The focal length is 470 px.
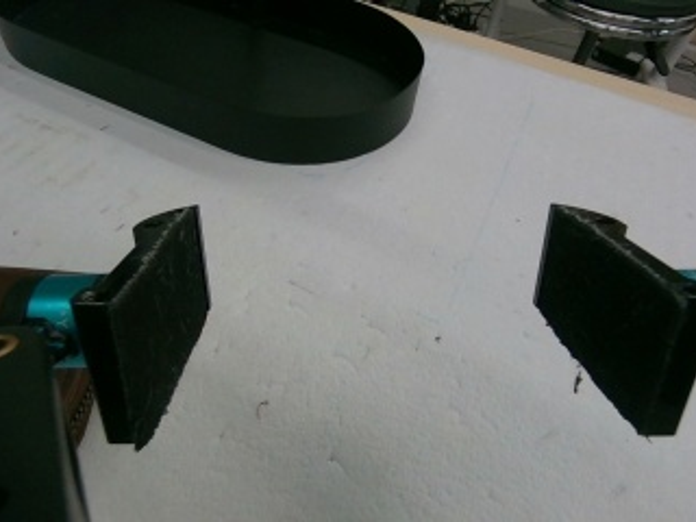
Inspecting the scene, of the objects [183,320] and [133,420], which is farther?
[183,320]

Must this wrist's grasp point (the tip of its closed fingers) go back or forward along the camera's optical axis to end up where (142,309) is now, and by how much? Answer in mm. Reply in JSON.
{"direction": "back", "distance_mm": 37}

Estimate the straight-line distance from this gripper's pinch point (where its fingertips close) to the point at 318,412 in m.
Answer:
0.074

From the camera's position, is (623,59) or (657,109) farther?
(623,59)

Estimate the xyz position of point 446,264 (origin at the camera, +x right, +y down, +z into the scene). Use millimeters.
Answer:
(45, 2, 219)

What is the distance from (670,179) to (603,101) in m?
0.082

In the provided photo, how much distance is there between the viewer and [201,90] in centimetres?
29.2

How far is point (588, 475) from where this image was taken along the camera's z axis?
0.163 m

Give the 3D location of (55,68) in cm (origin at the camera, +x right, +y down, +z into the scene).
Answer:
(-17.5, -11.5, 27.5)

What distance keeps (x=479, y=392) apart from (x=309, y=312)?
0.238 ft

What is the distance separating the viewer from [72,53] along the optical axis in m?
0.258

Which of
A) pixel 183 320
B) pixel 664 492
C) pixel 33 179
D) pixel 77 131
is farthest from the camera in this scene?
pixel 77 131

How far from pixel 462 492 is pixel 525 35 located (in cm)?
209.3

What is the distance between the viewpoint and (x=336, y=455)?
0.158 meters

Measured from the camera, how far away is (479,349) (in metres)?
0.191

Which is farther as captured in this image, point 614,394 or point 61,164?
point 61,164

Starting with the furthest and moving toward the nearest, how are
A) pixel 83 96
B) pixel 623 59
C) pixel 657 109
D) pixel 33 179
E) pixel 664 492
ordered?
pixel 623 59
pixel 657 109
pixel 83 96
pixel 33 179
pixel 664 492

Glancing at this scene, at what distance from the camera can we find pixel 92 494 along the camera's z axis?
142mm

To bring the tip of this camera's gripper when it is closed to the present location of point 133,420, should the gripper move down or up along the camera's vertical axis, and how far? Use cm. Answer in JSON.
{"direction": "down", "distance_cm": 1.8}

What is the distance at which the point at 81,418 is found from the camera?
0.150 metres

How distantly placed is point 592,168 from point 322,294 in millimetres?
185

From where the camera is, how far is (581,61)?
1.038 m

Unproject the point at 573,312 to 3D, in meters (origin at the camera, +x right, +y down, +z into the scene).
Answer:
(0.047, 0.011, 0.100)

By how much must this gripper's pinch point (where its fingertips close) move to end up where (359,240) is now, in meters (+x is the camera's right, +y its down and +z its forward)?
(0.000, -0.016, 0.110)

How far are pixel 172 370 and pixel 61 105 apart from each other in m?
0.251

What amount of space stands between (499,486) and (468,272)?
0.299 ft

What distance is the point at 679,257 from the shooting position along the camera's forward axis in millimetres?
237
